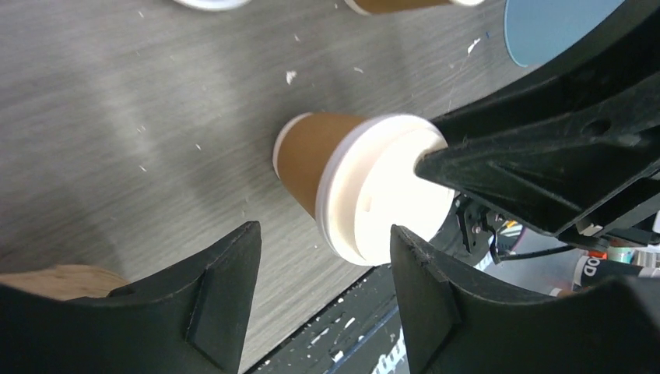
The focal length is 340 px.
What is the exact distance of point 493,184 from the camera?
0.578ft

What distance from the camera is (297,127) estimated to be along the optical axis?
226 mm

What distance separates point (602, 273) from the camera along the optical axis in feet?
2.09

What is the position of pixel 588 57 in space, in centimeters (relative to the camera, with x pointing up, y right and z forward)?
(6.1, 11.9, 15.3)

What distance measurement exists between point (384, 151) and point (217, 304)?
100 millimetres

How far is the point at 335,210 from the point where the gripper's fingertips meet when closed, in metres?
0.01

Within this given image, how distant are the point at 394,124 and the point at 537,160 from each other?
0.230ft

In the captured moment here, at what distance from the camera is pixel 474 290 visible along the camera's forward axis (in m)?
0.07

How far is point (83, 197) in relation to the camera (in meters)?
0.18

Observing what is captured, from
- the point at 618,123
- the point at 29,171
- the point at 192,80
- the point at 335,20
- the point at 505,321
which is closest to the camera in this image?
the point at 505,321

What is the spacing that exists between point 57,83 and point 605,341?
226 millimetres

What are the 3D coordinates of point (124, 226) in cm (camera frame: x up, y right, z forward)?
(-2.2, -12.1, 19.8)

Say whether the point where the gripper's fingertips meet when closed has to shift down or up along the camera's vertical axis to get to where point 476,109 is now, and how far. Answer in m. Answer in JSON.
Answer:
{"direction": "up", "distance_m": 0.061}

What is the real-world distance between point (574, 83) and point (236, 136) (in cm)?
19.4

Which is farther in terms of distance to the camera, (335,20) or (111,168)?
(335,20)

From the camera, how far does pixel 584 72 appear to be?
156mm

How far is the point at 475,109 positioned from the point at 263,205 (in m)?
0.15

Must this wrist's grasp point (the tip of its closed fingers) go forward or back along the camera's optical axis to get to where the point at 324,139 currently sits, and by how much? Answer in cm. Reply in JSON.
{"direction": "forward", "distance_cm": 4.0}

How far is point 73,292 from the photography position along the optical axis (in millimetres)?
133

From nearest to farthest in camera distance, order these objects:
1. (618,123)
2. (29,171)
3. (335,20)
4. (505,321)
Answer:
1. (505,321)
2. (618,123)
3. (29,171)
4. (335,20)

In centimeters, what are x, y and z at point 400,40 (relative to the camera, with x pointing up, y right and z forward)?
(13.3, 6.4, 30.1)

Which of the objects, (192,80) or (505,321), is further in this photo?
(192,80)

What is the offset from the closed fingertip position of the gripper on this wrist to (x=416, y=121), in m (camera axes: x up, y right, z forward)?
(0.053, 0.047, 0.025)

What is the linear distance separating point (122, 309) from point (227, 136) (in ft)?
0.61

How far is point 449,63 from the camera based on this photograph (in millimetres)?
346

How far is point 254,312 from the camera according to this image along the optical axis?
0.852ft
